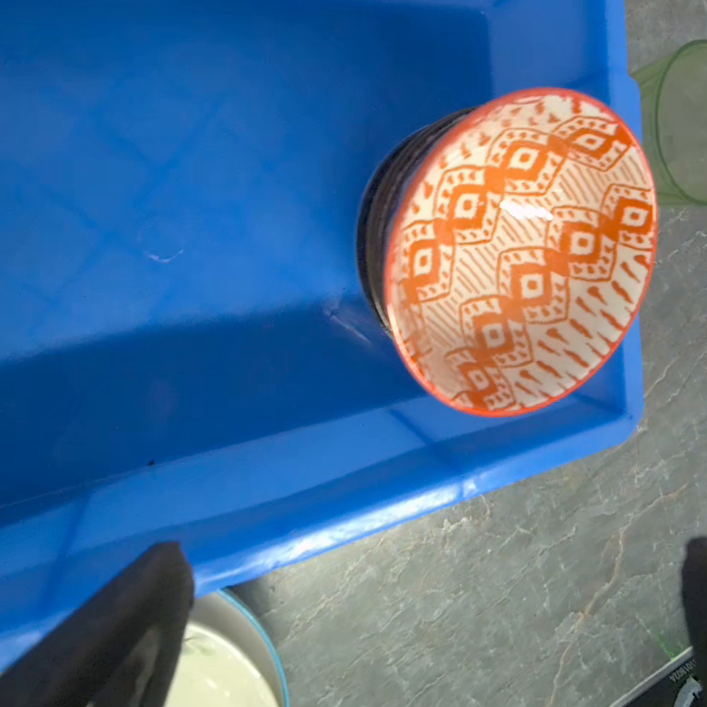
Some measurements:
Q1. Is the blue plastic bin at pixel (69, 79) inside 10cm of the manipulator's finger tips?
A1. no

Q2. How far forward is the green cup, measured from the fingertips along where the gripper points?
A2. about 21.9cm

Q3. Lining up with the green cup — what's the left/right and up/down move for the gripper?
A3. 15.0cm to the right, then 5.2cm up

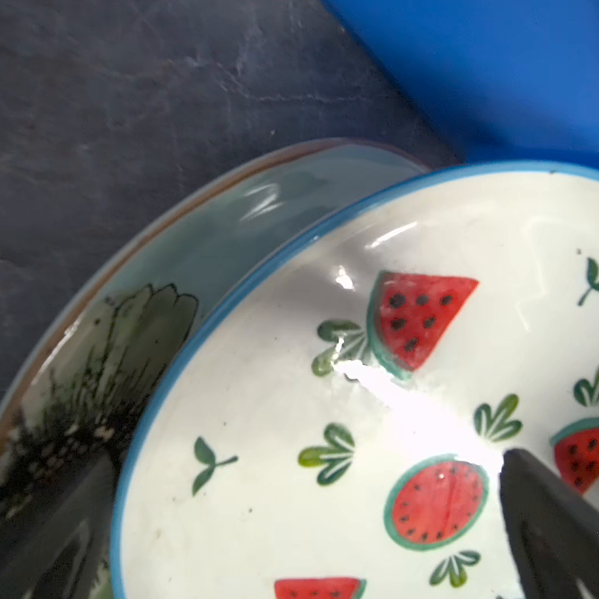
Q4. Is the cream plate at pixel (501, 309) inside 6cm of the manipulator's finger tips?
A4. no

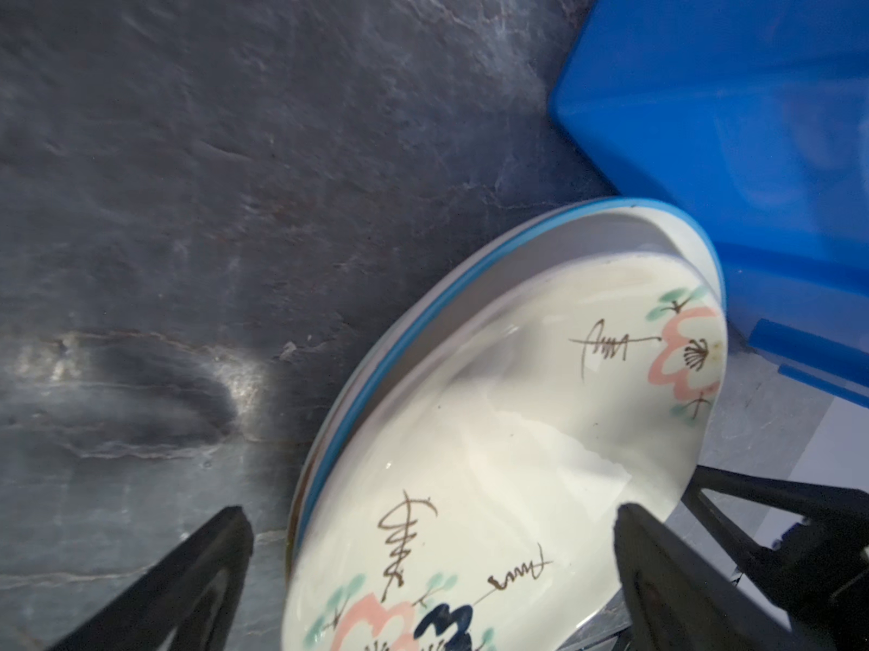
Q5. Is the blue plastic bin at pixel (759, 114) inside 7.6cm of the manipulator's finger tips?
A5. no

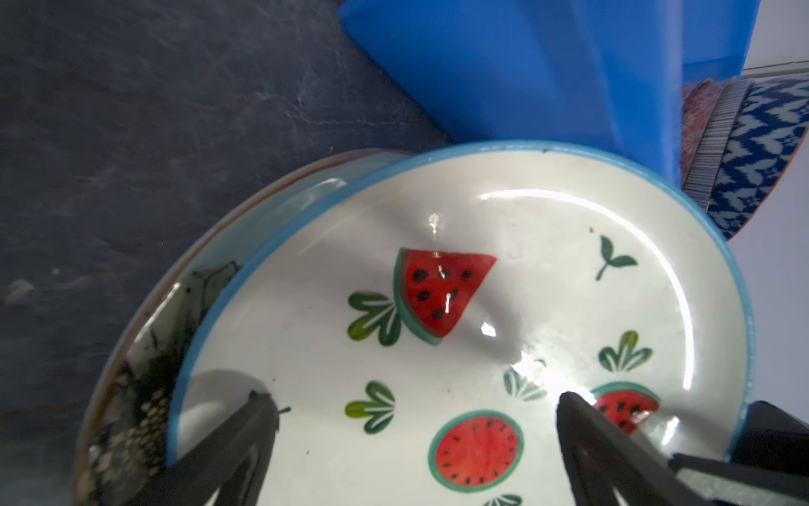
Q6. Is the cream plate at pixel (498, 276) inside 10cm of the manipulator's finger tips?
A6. yes

